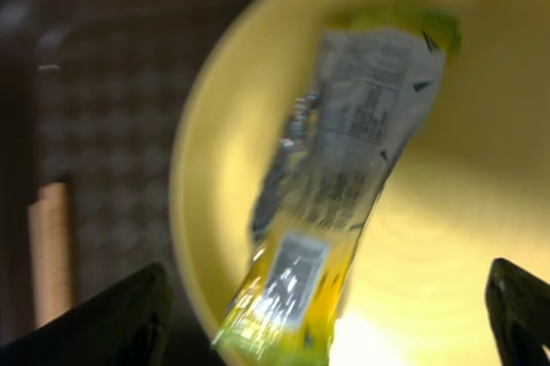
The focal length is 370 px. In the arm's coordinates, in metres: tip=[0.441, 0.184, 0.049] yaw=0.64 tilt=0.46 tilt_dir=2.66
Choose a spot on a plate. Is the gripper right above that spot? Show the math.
Plate: at (539, 181)
Spot straight below the gripper: (342, 258)
Error right in the picture ≈ 0.070 m
Error up in the picture ≈ 0.027 m
Picture right, in the arm's axes = (cos(yaw), sin(yaw)) = (cos(0.64), sin(0.64)) = (0.802, 0.597)
Picture up, in the arm's axes = (-sin(yaw), cos(yaw)) = (-0.597, 0.802)
Move = error right × picture right + error up × picture up = 0.070 × (0.802, 0.597) + 0.027 × (-0.597, 0.802) = (0.040, 0.063) m
Target = tip + move = (0.441, 0.184) + (0.040, 0.063) = (0.481, 0.247) m
Length of the move = √(0.040² + 0.063²) = 0.075 m
Lined up (within 0.02 m)? 0.075 ≥ 0.02, so no
